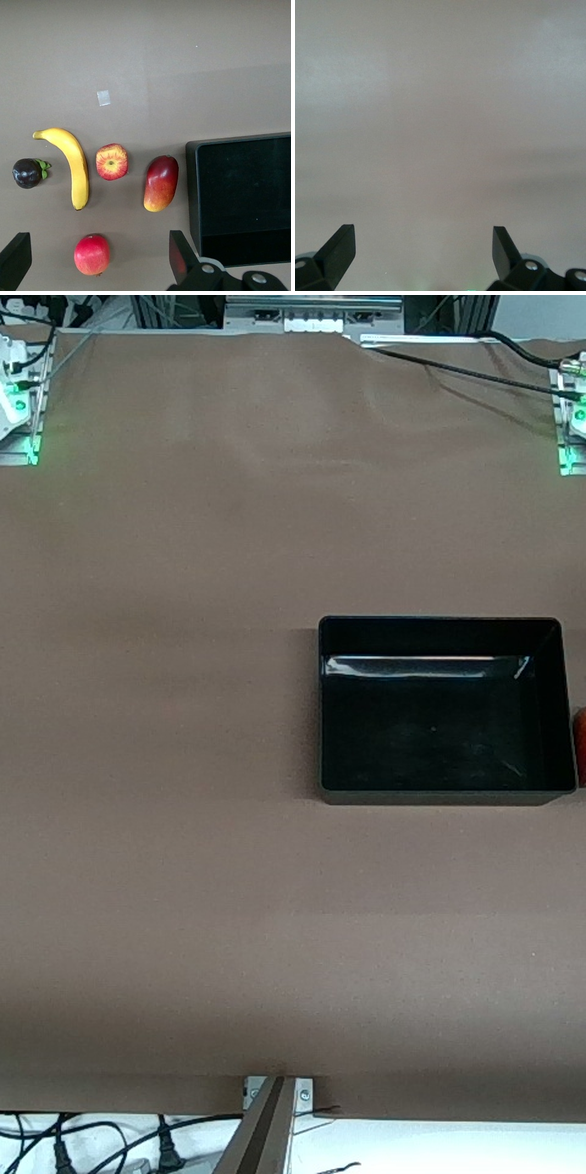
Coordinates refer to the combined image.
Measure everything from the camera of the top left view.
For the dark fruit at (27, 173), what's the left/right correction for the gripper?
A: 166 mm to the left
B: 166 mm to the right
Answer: A
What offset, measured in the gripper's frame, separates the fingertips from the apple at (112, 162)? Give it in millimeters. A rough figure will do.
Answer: 2 mm to the right / 10 mm up / 288 mm forward
